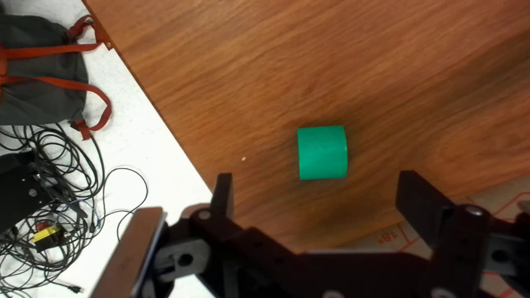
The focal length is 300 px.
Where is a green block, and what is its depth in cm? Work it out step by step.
Position in the image: (323, 147)
Opposite edges: (321, 126), (324, 178)
Span in the image = sqrt((324 - 321)^2 + (178 - 126)^2) = 52 px
Physical span ≈ 3.2 cm
Distance from the camera = focal length * physical span / span in the image = 300 * 3.2 / 52 = 18.5 cm
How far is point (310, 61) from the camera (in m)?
0.185
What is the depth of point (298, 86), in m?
0.191
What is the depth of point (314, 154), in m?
0.183
